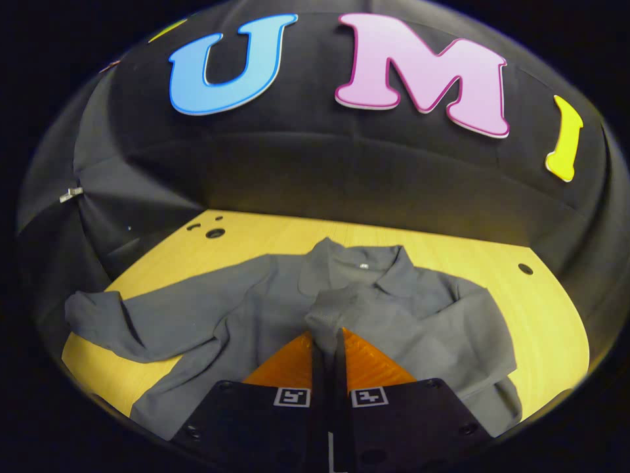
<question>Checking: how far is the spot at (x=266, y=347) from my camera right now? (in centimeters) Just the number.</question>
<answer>22.8</answer>
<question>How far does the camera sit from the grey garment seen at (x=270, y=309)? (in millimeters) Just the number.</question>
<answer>293</answer>
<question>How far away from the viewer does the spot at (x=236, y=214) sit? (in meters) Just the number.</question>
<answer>0.592</answer>
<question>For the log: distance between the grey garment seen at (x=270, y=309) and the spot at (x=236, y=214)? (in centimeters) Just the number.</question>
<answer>39.4</answer>
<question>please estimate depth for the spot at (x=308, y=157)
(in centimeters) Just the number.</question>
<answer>42.0</answer>
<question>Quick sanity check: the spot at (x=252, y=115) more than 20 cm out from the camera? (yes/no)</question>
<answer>Yes.</answer>
